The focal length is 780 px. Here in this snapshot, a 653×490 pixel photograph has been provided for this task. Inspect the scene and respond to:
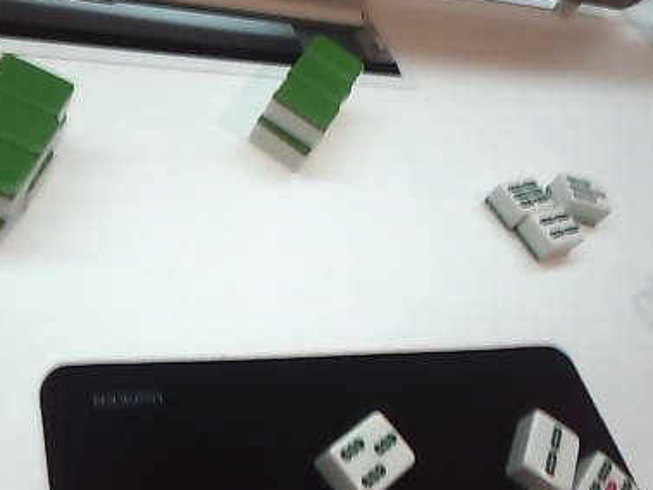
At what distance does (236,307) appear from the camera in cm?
45.8

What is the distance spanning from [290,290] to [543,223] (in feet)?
0.78

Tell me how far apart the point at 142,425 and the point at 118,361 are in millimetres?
38

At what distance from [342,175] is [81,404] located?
0.911ft

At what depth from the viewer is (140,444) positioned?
374mm

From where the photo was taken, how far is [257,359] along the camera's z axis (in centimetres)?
43.8

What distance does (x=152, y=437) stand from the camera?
37.9 centimetres

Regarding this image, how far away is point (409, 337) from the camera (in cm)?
50.8

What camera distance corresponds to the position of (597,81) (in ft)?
2.89

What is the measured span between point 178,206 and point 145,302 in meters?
0.08

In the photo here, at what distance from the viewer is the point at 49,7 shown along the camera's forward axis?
54.8 cm

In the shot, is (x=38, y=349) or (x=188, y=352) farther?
(x=188, y=352)

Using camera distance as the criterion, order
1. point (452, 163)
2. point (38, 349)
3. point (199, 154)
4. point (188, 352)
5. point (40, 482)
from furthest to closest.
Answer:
point (452, 163)
point (199, 154)
point (188, 352)
point (38, 349)
point (40, 482)

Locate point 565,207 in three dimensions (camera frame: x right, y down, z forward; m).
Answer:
(0.198, -0.031, 0.671)

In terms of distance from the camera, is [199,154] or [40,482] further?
[199,154]

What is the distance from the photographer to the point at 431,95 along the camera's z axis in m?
0.71

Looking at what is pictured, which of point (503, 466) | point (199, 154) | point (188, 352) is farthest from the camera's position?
point (199, 154)

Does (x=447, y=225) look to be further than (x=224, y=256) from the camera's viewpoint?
Yes

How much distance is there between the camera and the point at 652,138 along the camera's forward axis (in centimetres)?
85.0

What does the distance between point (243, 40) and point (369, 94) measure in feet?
0.38

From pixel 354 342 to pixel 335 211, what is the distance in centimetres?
10.9

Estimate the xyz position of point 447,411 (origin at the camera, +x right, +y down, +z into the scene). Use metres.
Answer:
(0.072, 0.100, 0.480)

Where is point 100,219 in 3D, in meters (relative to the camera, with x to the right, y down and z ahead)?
(-0.133, -0.015, 0.451)
